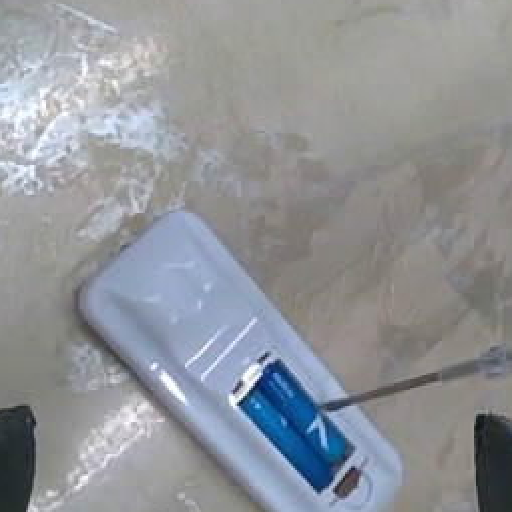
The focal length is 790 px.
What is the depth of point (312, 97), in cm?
29.5
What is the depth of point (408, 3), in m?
0.32
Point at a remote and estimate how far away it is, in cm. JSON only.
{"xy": [165, 300], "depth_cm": 24.2}
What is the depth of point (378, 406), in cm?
30.4
